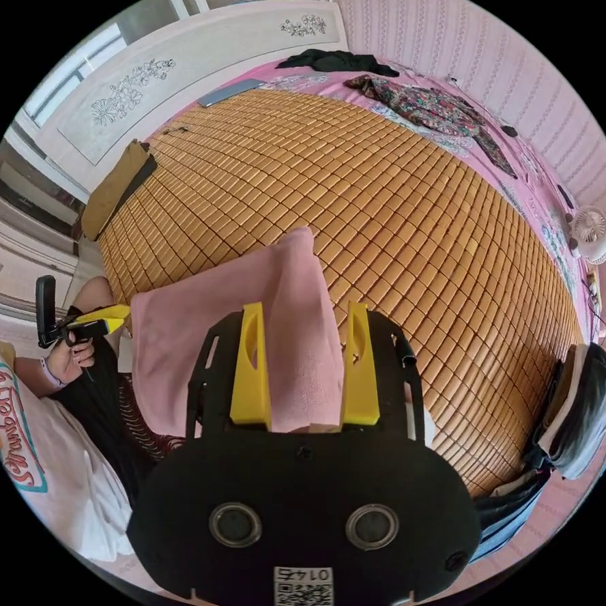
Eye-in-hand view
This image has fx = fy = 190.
**Question:** i need the depth for the spot at pixel <469, 276>
[m]
**Answer:** 0.247

**Question:** Distance, the spot at pixel <427, 267> to the spot at pixel <203, 218> in m?
**Answer:** 0.402

**Question:** Depth estimate for the spot at pixel <460, 190>, please. [m]
**Answer:** 0.279

**Question:** Distance of the spot at pixel <203, 218> from the lens in m?
**Answer:** 0.314

